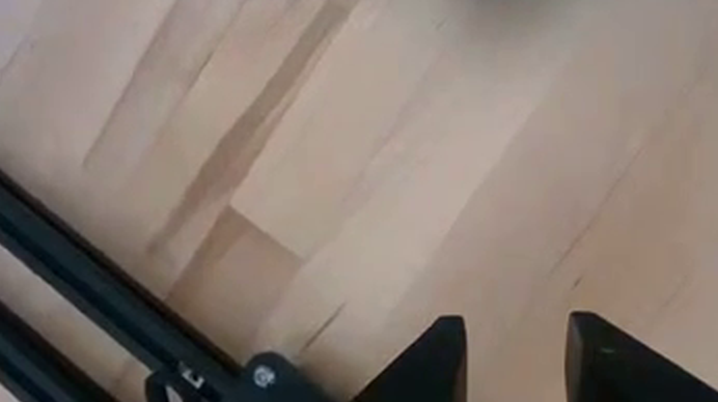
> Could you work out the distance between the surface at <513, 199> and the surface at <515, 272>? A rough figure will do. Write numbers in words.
three centimetres
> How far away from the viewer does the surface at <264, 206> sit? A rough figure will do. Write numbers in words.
thirty-two centimetres
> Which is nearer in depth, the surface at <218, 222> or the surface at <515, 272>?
the surface at <515, 272>
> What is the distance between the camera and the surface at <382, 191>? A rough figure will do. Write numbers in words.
thirty-one centimetres
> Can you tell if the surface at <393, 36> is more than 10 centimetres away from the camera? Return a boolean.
true
